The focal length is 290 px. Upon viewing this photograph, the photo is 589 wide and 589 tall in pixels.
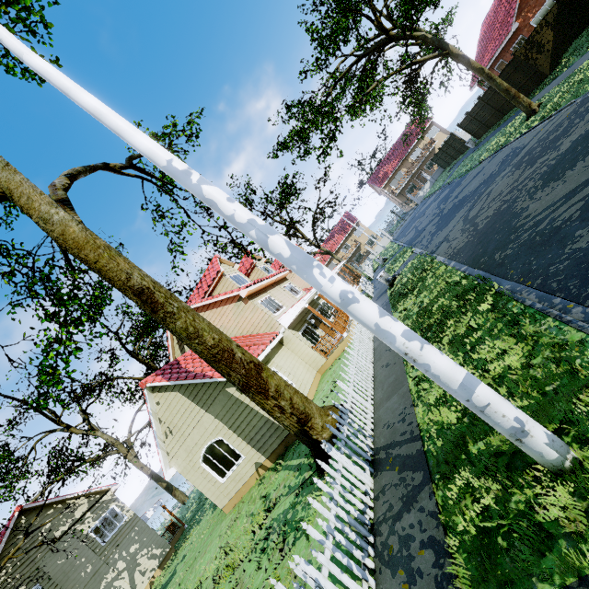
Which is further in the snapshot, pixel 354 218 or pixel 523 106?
pixel 354 218

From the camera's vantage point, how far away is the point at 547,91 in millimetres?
15367

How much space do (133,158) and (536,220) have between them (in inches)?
722

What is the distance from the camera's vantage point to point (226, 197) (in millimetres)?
3119

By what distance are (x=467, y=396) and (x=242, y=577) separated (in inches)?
311

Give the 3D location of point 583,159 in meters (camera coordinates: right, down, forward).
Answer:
(6.67, -3.12, 6.81)

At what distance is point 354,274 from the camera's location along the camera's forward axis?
34781 millimetres

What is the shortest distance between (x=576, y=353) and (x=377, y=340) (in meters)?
8.13

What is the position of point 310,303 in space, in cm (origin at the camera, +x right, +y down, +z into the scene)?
(123, 67, 2256)

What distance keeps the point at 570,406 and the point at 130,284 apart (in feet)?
29.5

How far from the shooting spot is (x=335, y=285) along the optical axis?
2955 millimetres

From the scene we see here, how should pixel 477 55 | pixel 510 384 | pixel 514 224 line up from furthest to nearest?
pixel 477 55 → pixel 514 224 → pixel 510 384

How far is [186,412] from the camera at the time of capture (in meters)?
13.0

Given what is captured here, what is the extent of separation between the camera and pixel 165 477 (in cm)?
1370

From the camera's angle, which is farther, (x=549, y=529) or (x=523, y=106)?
(x=523, y=106)

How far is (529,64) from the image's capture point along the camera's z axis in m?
17.2

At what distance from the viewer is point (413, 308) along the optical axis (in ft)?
33.8

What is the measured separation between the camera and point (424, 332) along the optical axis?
26.0 feet

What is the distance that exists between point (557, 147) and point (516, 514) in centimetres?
1055

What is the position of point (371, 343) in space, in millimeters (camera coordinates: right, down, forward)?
(3017, 1933, 11562)

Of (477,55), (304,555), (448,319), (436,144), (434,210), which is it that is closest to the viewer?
(304,555)

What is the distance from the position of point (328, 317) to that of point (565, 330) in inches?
730

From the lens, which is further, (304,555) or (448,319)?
(448,319)
